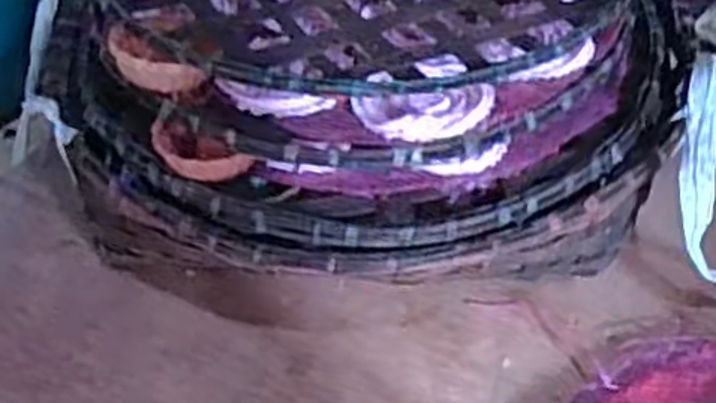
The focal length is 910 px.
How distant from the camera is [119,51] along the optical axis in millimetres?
535

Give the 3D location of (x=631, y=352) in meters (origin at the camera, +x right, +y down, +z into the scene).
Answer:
(0.166, 0.092, 0.542)

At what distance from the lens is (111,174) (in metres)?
0.56

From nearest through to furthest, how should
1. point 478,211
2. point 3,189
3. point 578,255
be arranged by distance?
point 478,211 < point 578,255 < point 3,189

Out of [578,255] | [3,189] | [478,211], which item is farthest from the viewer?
[3,189]

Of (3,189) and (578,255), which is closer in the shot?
(578,255)

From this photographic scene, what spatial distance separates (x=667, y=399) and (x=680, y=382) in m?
0.02

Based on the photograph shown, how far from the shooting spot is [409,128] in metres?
0.51

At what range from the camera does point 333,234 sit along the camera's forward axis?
512mm

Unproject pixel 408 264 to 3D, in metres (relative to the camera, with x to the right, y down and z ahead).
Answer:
(0.029, 0.035, 0.517)

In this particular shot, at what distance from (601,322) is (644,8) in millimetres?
231

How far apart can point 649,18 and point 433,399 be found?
12.14 inches

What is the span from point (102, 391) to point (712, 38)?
0.60 meters

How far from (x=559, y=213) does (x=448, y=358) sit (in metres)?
0.12

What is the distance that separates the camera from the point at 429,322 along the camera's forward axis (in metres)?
0.58

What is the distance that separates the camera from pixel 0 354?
1.929 ft

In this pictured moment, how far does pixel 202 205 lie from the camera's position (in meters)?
0.53

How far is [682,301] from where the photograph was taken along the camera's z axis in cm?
58.3

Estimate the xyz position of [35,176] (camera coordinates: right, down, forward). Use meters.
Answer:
(-0.228, -0.019, 0.685)

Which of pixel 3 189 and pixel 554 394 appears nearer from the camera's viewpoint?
pixel 554 394

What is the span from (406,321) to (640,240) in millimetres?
176

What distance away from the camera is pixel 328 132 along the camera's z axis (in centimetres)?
52.7

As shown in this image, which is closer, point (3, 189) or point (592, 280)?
point (592, 280)
